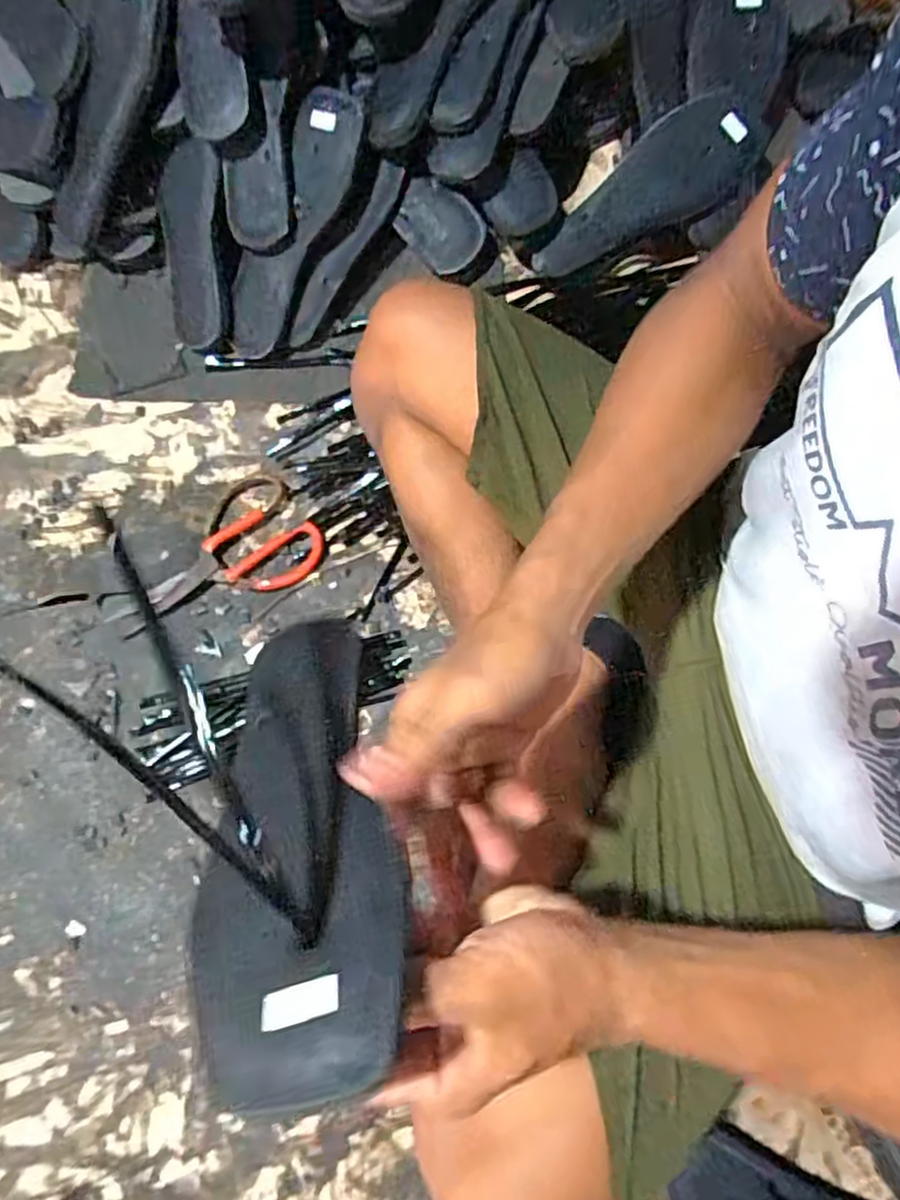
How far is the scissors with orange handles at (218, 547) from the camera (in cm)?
64.7
